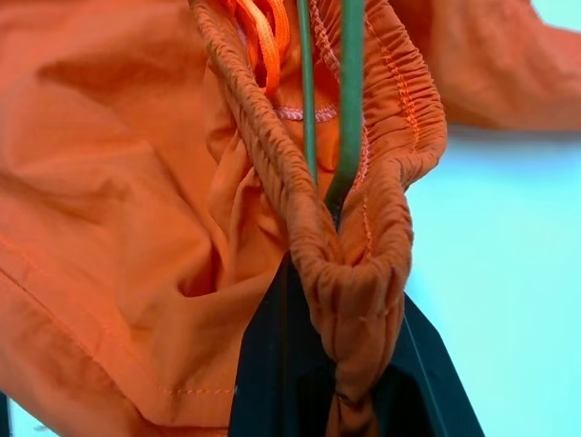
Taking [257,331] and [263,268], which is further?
[263,268]

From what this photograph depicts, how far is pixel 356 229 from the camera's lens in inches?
2.66

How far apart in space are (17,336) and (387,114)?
0.12 meters

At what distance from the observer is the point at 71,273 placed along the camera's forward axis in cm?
10.9

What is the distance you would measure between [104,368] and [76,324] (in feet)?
0.05

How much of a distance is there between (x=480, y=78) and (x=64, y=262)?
17.8 centimetres

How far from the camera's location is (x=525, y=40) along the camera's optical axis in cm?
16.4

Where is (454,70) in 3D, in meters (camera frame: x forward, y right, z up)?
(0.162, 0.071, 0.064)

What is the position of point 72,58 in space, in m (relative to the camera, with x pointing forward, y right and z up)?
(0.130, -0.077, 0.056)

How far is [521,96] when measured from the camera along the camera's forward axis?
17.0cm

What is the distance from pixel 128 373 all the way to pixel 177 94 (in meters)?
0.09

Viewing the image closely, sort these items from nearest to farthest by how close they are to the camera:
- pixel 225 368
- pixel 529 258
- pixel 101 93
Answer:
pixel 225 368
pixel 101 93
pixel 529 258

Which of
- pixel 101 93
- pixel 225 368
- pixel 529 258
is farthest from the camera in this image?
pixel 529 258

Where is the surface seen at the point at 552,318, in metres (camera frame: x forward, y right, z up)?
(0.195, 0.136, -0.052)

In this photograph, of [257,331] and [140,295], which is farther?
[140,295]

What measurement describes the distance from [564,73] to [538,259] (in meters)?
0.09

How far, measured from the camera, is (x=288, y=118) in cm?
11.4

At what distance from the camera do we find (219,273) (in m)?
0.11

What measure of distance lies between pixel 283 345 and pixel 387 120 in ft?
0.21

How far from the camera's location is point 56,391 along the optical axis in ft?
0.31

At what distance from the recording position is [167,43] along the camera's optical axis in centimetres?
13.4

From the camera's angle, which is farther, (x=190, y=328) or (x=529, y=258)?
(x=529, y=258)

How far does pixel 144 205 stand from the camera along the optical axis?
11.1cm
